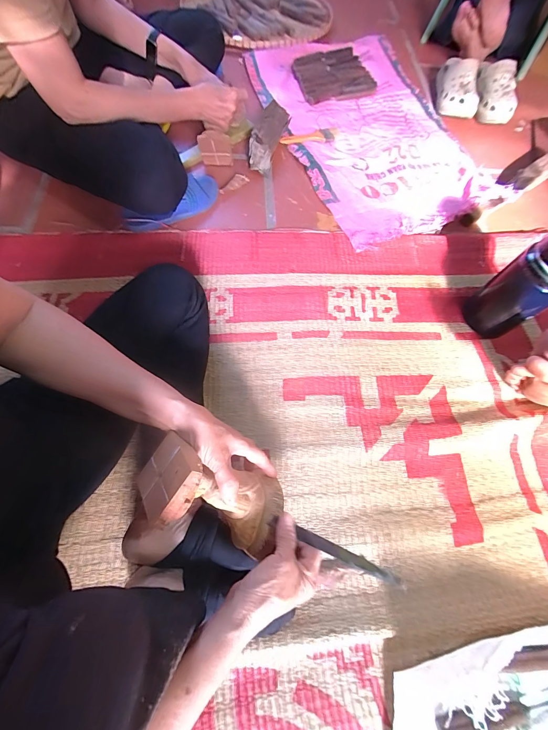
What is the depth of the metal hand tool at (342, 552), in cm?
35.5
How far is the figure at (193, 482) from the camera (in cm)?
35.7
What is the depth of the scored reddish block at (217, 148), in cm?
72.3
